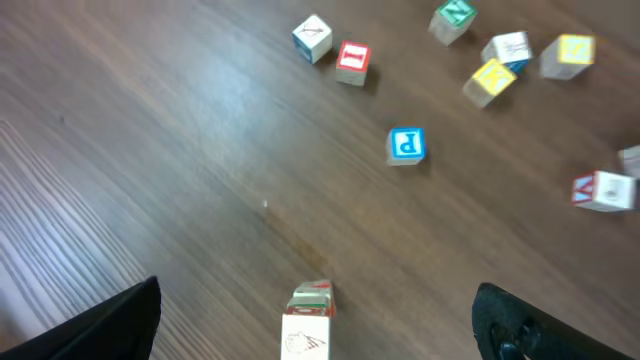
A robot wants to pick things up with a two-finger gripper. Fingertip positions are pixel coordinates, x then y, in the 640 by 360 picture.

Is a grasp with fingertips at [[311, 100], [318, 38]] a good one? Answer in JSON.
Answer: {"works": false, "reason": "misses"}

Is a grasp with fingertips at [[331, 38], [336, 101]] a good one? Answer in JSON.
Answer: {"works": false, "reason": "slips"}

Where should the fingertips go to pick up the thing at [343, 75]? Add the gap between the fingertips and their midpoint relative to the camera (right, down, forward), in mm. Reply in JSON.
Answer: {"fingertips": [[329, 64], [376, 73]], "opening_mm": 52, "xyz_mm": [39, -120, 351]}

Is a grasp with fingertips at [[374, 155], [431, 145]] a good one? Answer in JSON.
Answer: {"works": true}

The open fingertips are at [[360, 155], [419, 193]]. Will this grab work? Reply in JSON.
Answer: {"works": false, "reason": "slips"}

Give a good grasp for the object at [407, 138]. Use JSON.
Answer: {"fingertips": [[376, 151], [428, 149]]}

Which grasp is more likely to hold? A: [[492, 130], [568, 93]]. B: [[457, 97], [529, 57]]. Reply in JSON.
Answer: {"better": "B", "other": "misses"}

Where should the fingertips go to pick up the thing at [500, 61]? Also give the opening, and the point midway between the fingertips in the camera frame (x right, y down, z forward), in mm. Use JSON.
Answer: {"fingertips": [[462, 46], [527, 90]], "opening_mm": 81, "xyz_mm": [188, -118, 340]}

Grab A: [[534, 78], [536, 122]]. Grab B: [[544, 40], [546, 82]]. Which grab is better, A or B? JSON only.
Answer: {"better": "B", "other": "misses"}

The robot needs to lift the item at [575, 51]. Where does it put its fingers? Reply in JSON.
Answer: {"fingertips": [[557, 33], [557, 91]]}

